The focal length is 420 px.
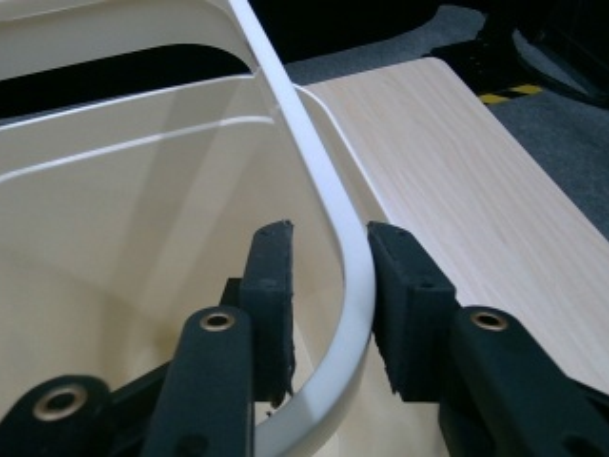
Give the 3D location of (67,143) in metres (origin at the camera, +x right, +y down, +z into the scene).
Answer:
(-0.104, -0.037, 0.178)

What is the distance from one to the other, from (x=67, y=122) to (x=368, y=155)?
1.417ft

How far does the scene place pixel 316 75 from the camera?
146.5cm

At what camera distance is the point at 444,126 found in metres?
0.592

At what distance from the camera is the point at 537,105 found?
5.111 ft

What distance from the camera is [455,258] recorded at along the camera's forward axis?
47.6 cm

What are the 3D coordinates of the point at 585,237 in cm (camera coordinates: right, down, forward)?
(33.4, 1.0, 49.7)

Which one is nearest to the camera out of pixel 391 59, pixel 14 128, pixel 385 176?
pixel 14 128

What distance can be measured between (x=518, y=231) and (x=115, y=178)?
0.460 m

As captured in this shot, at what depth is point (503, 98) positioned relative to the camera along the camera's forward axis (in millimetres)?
1575

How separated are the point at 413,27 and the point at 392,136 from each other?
3.852 feet

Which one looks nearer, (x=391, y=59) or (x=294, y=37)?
(x=294, y=37)

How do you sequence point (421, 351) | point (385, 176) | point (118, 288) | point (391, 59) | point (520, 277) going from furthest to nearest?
point (391, 59)
point (385, 176)
point (520, 277)
point (118, 288)
point (421, 351)

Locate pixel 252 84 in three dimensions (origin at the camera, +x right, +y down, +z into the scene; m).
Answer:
(-0.024, -0.066, 0.189)

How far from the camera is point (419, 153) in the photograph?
0.562 metres

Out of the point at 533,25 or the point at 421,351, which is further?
the point at 533,25

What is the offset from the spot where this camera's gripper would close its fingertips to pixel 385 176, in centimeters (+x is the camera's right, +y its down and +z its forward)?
(9.8, -7.4, 42.5)

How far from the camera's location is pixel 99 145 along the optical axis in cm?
18.4

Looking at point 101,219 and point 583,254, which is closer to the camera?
point 101,219

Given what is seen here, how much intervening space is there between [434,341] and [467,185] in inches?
19.68

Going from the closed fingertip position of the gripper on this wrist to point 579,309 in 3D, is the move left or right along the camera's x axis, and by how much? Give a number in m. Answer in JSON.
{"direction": "right", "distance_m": 0.288}

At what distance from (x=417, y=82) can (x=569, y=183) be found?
3.255 ft

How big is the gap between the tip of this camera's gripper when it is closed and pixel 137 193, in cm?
13.5

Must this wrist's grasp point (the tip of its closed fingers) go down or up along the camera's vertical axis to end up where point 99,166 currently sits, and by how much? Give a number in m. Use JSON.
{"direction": "up", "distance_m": 0.035}

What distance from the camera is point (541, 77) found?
160.5 cm

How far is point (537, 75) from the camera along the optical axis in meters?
1.609

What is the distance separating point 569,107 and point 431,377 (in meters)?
1.827
